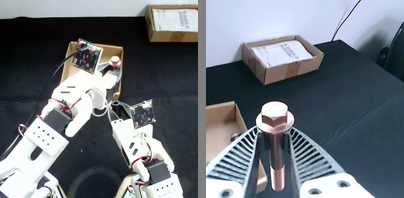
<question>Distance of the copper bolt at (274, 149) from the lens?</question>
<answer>119 millimetres</answer>
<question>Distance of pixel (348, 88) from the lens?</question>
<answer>530 millimetres</answer>
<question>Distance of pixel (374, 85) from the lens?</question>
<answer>579 millimetres</answer>
